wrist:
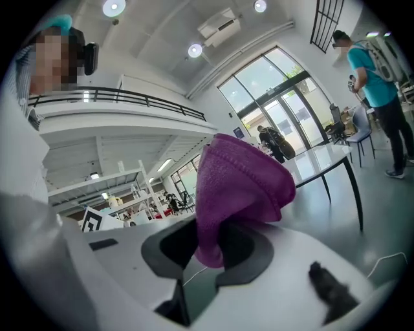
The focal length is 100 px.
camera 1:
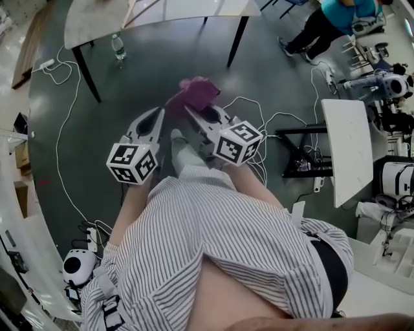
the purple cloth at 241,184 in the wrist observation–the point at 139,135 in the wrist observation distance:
2.9 metres
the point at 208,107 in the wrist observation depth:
4.2 metres
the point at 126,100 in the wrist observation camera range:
1.8 metres
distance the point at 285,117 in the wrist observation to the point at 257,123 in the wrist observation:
1.1 metres
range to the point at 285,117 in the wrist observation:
2.9 metres
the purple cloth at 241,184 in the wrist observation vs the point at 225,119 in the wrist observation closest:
the purple cloth at 241,184 in the wrist observation
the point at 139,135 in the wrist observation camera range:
2.2 metres
